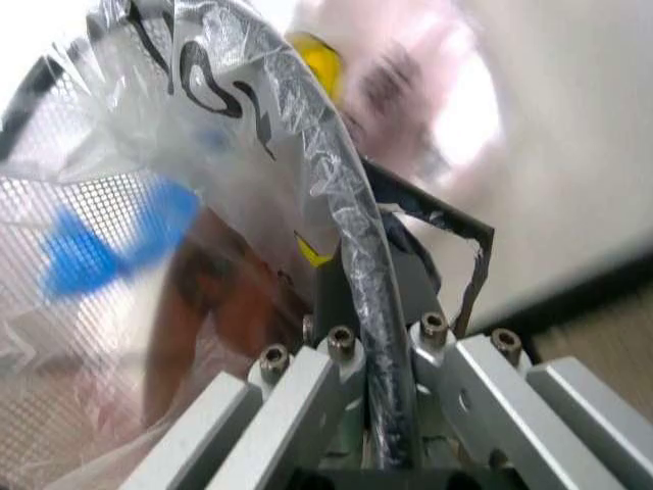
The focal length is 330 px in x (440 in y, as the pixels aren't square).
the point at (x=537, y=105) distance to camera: 13 inches
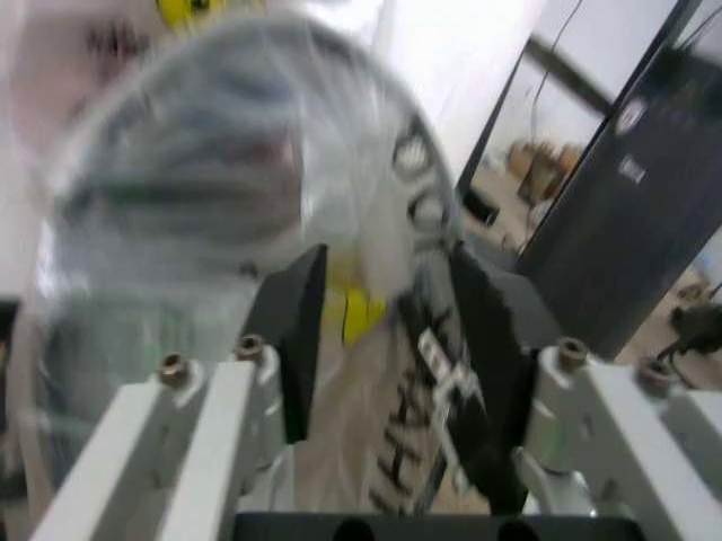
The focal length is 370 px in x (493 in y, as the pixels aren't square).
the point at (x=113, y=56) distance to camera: 14 inches
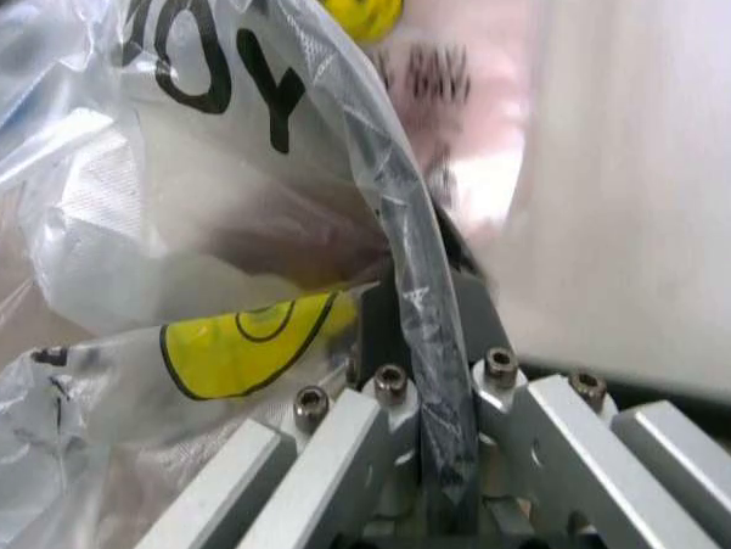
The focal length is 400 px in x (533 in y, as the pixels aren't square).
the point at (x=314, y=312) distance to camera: 5 inches
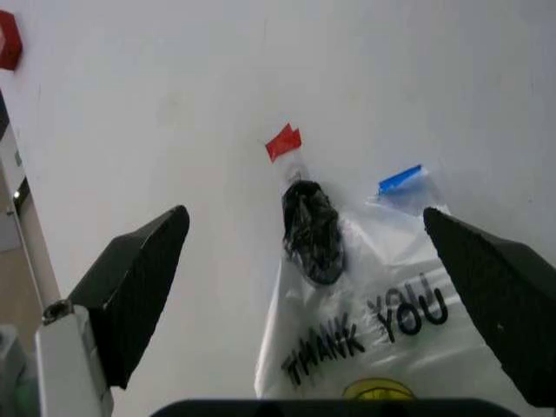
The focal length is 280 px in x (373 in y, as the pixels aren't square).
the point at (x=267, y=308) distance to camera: 19 inches
